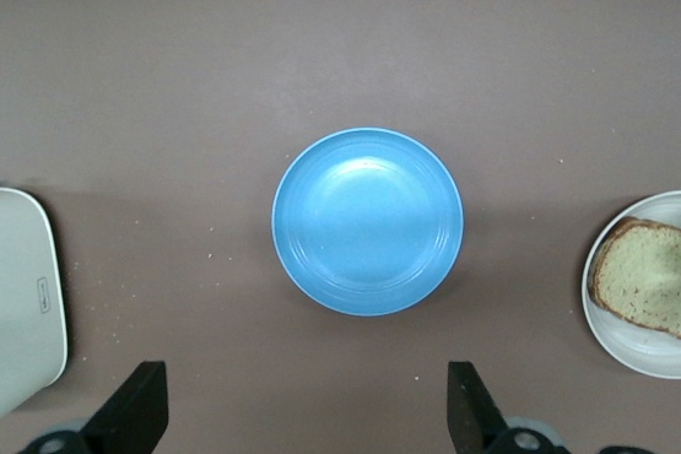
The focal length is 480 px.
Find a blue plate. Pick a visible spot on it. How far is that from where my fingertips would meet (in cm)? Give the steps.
Where the fingertips would meet: pixel (309, 370), depth ≈ 16.4 cm
Blue plate: pixel (366, 210), depth ≈ 51.1 cm
Ahead = object depth - fingertip depth = 51.1 - 16.4 = 34.7 cm
Right of the fingertips ≈ 3.9 cm
Down from the fingertips ≈ -4.1 cm
Distance = √(ahead² + right² + down²) = √(34.7² + 3.9² + (-4.1)²) = 35.2 cm
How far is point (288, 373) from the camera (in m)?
0.543
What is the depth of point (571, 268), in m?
0.512
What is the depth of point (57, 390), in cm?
56.1
